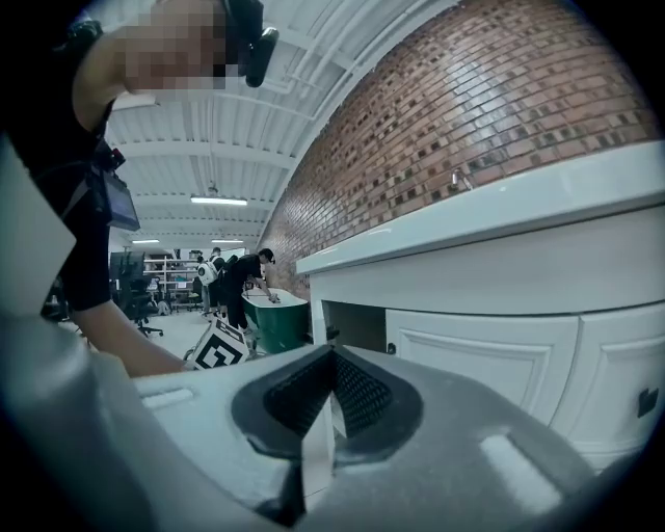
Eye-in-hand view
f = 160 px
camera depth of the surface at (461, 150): 0.459 metres
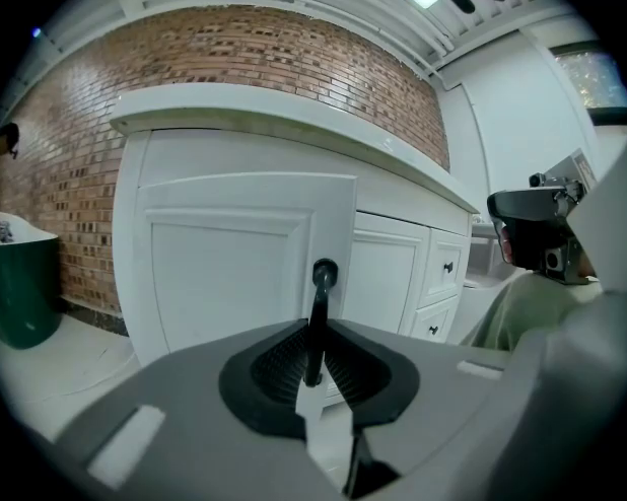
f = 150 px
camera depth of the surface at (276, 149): 0.200 metres
